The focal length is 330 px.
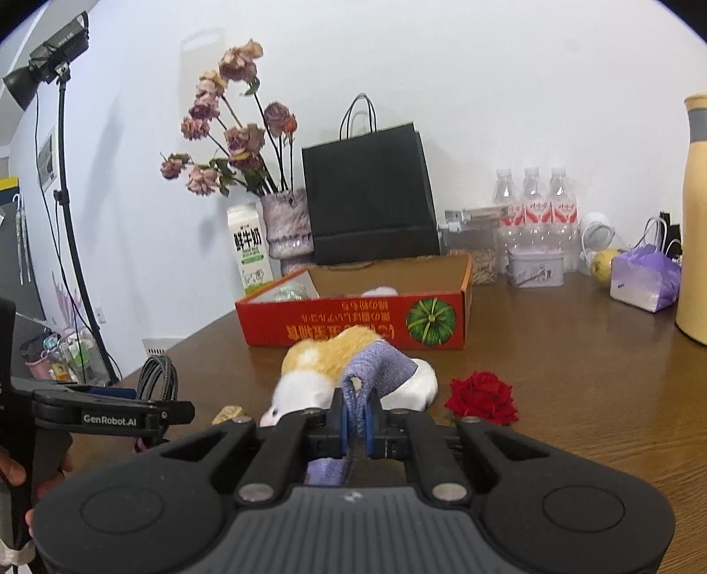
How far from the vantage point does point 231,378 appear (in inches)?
15.64

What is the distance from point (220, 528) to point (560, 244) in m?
0.716

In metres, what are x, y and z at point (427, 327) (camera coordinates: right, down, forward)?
(0.084, 0.011, 0.373)

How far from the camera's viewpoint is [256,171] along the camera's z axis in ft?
2.067

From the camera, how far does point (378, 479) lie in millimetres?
208

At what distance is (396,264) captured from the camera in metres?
0.591

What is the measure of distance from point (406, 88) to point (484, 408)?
69.0cm

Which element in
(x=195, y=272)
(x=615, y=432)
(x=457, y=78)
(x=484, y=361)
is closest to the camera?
(x=615, y=432)

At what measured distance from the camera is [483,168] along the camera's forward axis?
615 millimetres

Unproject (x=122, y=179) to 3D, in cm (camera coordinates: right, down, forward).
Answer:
(-90.2, -54.1, 95.2)

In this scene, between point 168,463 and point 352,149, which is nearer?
point 168,463

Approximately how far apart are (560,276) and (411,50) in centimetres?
58.9

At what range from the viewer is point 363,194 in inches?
24.29

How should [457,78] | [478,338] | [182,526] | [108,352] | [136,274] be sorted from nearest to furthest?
[182,526], [478,338], [457,78], [136,274], [108,352]

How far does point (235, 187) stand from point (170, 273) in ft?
1.399

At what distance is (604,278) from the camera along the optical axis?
0.444 meters

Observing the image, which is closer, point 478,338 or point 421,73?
point 478,338

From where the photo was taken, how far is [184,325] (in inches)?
42.61

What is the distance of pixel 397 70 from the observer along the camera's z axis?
583mm

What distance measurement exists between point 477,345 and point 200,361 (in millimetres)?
404

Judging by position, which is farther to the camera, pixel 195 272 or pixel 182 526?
pixel 195 272

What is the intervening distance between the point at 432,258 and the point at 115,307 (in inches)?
55.58

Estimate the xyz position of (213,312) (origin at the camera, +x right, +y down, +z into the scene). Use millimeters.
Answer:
(-465, -19, 1009)
